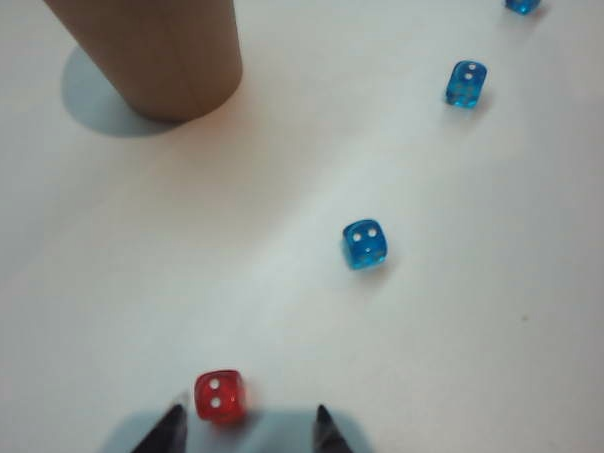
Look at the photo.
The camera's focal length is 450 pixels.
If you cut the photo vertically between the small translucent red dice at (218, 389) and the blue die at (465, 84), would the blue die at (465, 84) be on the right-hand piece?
Yes
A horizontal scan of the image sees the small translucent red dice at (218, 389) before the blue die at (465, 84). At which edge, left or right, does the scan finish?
Right
